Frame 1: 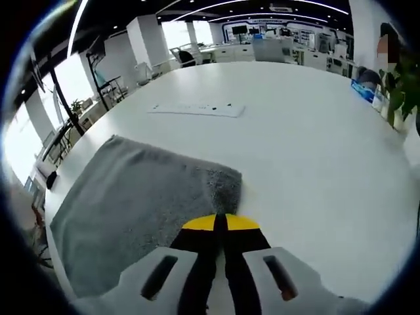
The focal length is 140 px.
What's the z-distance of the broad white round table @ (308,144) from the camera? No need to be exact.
171 millimeters
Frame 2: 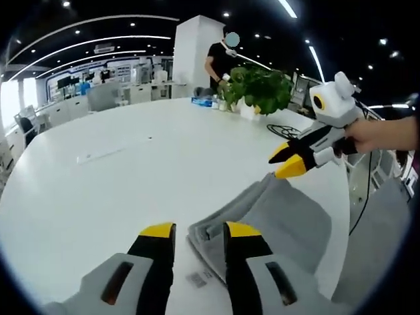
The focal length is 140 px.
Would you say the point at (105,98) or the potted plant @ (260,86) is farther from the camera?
the point at (105,98)
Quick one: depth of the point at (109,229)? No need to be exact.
152 millimeters
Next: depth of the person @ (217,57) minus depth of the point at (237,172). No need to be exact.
1021 millimeters
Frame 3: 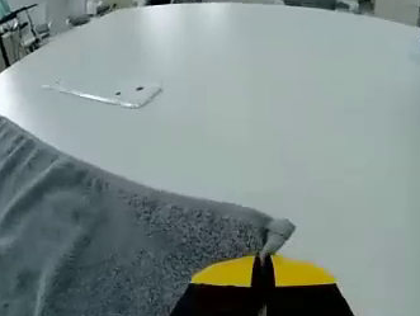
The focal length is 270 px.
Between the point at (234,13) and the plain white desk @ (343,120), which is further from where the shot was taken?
the point at (234,13)
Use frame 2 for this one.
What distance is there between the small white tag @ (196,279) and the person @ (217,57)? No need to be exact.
1786 millimeters
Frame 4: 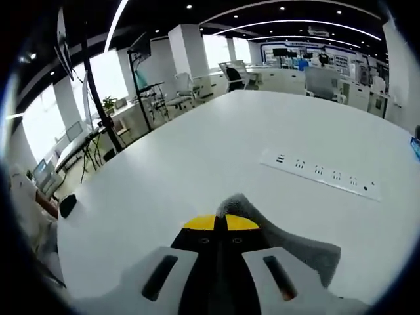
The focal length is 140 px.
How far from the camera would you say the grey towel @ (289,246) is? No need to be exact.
123 millimeters
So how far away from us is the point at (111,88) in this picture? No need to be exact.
2817 millimeters
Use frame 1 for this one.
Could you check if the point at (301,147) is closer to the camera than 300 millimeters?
yes
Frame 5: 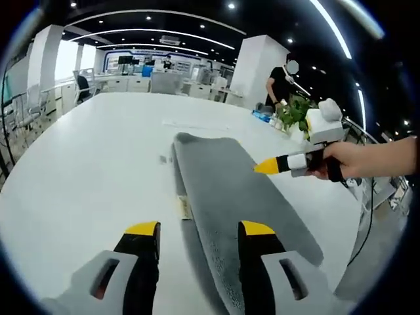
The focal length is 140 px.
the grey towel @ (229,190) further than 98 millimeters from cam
yes
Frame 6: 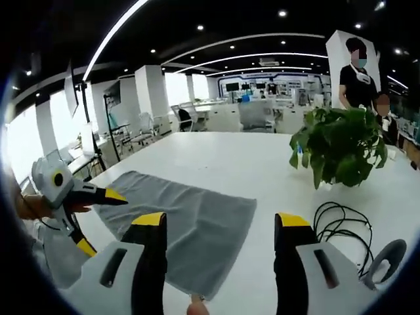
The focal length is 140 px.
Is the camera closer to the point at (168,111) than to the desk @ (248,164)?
no
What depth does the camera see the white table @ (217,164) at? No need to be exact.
676 millimeters
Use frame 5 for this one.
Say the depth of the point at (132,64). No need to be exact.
3889 millimeters
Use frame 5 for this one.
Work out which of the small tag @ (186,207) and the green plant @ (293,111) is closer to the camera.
the small tag
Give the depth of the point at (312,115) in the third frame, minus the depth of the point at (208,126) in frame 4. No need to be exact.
-180 millimeters
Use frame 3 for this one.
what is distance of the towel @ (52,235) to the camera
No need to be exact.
195 millimeters
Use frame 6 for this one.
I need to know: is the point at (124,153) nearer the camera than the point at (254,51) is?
yes
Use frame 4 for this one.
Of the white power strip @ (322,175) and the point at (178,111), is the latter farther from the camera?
yes
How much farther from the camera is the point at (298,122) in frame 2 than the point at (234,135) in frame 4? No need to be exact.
571 millimeters
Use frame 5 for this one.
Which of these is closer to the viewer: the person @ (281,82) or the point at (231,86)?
the person @ (281,82)
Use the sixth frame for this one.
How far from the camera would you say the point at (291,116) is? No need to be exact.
2261 millimeters
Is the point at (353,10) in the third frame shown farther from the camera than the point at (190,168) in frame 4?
yes
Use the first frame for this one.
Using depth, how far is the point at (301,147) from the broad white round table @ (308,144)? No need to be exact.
16 millimeters
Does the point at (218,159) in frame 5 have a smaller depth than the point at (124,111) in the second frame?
yes
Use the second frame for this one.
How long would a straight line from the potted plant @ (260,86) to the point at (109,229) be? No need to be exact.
707 millimeters
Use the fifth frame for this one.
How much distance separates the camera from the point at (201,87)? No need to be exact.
2441 millimeters
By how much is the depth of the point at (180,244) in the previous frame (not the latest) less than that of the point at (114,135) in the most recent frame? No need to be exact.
1904 millimeters
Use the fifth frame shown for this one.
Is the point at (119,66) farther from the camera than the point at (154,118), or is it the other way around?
the point at (119,66)
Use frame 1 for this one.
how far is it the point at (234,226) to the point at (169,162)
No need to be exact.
130 millimeters
